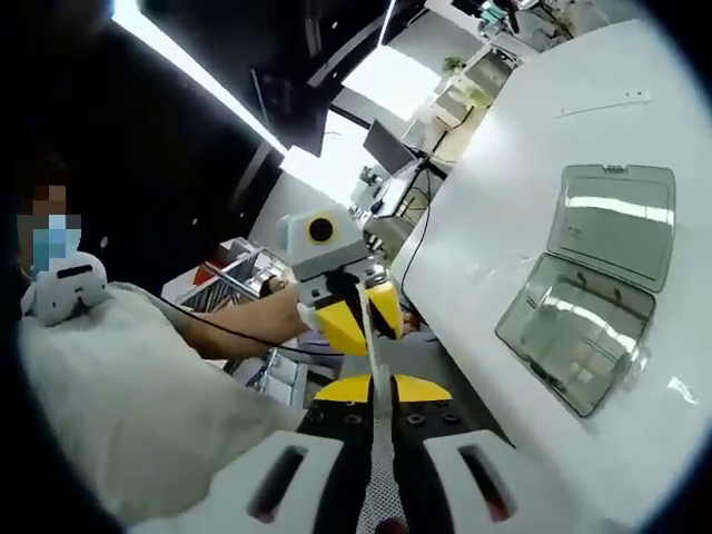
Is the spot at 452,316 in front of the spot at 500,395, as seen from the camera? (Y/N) N
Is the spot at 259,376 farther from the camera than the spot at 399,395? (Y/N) Y
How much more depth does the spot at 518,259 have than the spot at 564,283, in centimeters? Relative to the spot at 564,283, the spot at 518,259 is further back by 10.1 centimetres.
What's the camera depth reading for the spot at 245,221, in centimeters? From where the picture was taken, the spot at 245,221 is about 398.2 centimetres away.
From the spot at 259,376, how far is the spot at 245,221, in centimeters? The distance of the spot at 259,376 from the spot at 245,221 is about 342.3 centimetres.
